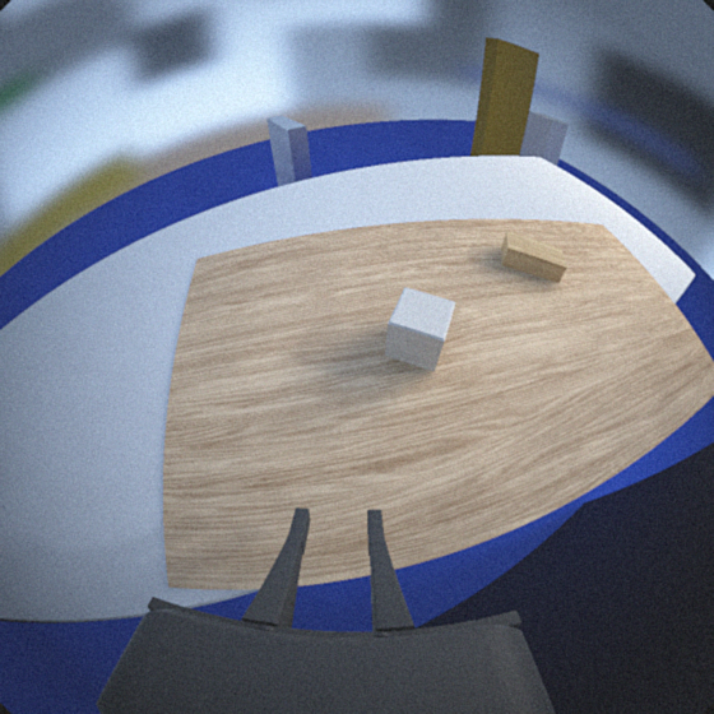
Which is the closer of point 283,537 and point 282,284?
point 283,537

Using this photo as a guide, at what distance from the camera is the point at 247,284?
306 millimetres

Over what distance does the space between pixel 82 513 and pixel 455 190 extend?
0.630 meters

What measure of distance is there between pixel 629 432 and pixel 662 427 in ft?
0.188

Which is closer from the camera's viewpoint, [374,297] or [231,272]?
[374,297]

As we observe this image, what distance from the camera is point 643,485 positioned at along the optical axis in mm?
585

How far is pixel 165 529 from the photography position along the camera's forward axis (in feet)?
0.551

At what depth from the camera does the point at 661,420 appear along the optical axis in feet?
0.649

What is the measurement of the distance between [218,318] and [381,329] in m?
0.158

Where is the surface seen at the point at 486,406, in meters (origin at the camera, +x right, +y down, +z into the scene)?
(0.099, 0.038, 0.221)

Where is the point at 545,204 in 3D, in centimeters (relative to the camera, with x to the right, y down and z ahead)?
(33.3, -27.0, 43.1)

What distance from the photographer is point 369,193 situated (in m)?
0.426

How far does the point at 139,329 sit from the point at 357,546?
303mm

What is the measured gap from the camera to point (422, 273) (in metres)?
0.308

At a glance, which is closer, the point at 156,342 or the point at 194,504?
the point at 194,504

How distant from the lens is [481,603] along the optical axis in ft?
2.149

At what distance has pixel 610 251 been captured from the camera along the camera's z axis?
355 mm

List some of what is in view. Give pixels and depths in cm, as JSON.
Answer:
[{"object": "block", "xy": [418, 328], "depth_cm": 21.2}]
